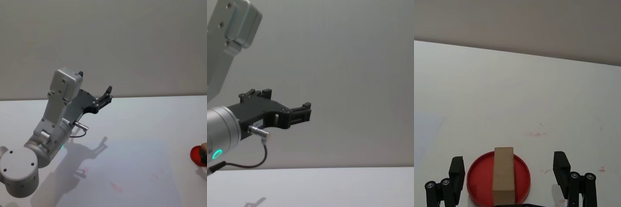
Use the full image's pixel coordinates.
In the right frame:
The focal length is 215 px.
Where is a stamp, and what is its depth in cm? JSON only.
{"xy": [503, 173], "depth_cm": 17.6}
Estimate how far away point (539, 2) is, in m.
0.33
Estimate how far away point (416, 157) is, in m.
0.24
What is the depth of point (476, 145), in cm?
25.3
